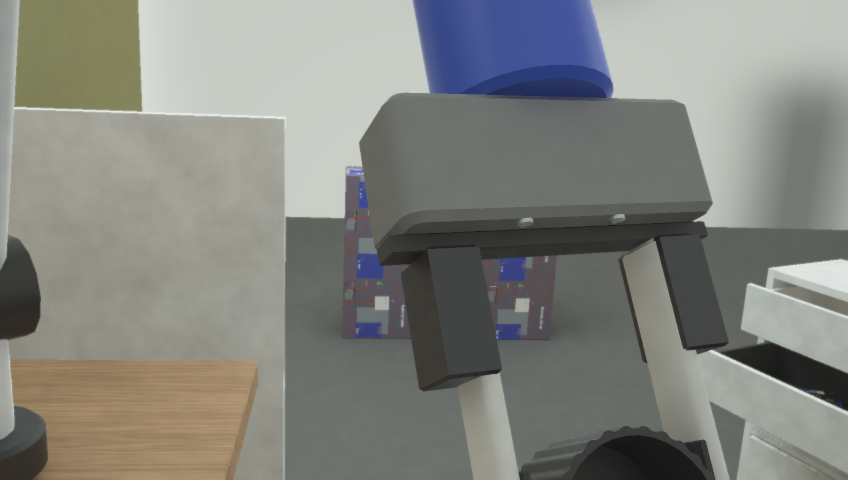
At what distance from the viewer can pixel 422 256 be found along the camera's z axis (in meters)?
0.238

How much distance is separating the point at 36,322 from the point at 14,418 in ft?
0.292

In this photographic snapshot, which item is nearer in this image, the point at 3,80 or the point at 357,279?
the point at 3,80

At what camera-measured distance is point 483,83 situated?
25.3 centimetres

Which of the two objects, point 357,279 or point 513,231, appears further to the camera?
point 357,279

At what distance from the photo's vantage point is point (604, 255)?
4.482m

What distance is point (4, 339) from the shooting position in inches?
23.57

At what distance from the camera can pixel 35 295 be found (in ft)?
1.938

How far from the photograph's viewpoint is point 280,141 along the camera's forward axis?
104.1cm

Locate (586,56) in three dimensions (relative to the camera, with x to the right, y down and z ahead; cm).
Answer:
(5.2, -5.9, 25.7)

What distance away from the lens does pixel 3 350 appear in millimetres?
598

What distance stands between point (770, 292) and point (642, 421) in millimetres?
908

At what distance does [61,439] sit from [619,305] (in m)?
3.155

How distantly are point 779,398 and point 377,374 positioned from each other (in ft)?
4.828

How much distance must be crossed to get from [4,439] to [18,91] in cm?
448.2

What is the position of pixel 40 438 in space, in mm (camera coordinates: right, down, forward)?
(-295, 153, 617)

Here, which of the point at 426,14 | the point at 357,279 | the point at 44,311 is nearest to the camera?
the point at 426,14

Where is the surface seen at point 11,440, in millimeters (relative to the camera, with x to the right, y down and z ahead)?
(-310, 151, 602)

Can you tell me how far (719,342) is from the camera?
26.0 cm

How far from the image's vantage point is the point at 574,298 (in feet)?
12.046

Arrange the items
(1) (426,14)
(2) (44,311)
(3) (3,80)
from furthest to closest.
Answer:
(2) (44,311), (3) (3,80), (1) (426,14)

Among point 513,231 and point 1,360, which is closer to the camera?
point 513,231

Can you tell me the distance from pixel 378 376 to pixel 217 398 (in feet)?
6.457
